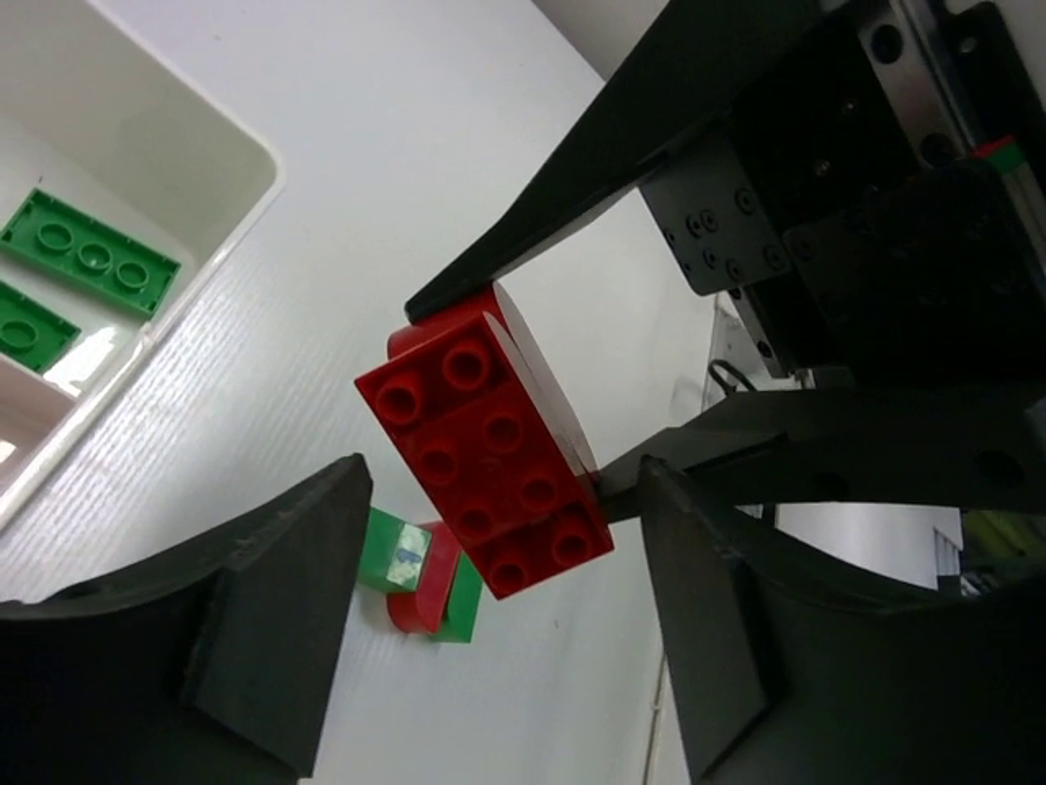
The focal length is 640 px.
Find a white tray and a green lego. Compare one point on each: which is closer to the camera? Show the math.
White tray: at (103, 130), depth ≈ 28.2 cm
Green lego: at (394, 547), depth ≈ 32.6 cm
Depths: 28.2 < 32.6
Answer: white tray
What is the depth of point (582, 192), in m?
0.141
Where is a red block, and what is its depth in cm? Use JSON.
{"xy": [415, 612], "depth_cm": 32.7}
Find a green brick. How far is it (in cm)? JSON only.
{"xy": [49, 233], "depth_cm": 28.1}
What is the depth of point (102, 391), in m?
0.205
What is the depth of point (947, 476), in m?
0.120
